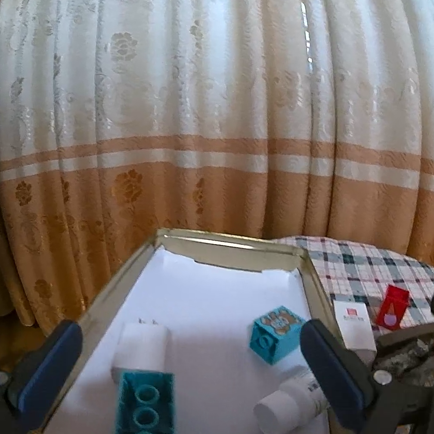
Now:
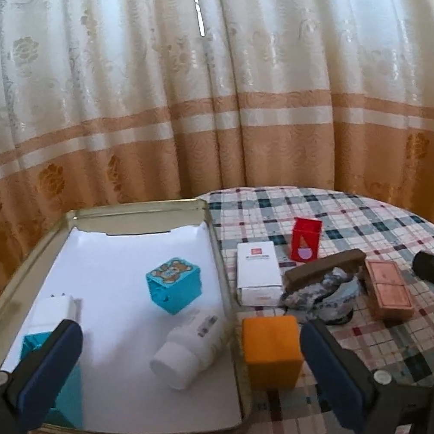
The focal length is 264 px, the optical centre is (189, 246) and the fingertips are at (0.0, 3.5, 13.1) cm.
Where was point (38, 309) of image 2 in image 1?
[126, 335]
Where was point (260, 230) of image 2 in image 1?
[346, 287]
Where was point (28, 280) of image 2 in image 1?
[112, 297]
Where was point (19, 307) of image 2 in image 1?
[97, 324]
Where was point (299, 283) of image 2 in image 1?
[388, 350]
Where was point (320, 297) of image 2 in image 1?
[408, 367]
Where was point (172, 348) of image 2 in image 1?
[281, 398]
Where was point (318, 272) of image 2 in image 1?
[403, 342]
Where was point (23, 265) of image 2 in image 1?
[112, 278]
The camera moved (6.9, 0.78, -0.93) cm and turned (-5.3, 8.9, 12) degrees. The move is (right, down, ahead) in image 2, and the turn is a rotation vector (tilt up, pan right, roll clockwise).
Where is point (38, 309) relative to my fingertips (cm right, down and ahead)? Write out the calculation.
Same point in image 1: (126, 335)
Lens distortion: too large to triangulate
Depth ≈ 20.6 cm
Right of the camera ≈ -13.7 cm
Down from the camera ≈ 5.6 cm
From the fingertips = (right, down, depth) − fingertips = (-13.7, 5.6, 20.6) − (0.0, 3.5, 13.1) = (-13.7, 2.1, 7.5) cm
If I closed now, would that point be between the fingertips? no
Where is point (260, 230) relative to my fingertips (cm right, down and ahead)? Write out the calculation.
Same point in image 1: (346, 287)
Lens distortion: too large to triangulate
Depth ≈ 35.5 cm
Right of the camera ≈ 9.8 cm
Down from the camera ≈ -2.3 cm
From the fingertips = (right, down, depth) − fingertips = (9.8, -2.3, 35.5) − (0.0, 3.5, 13.1) = (9.8, -5.8, 22.4) cm
If I closed now, would that point be between the fingertips? no
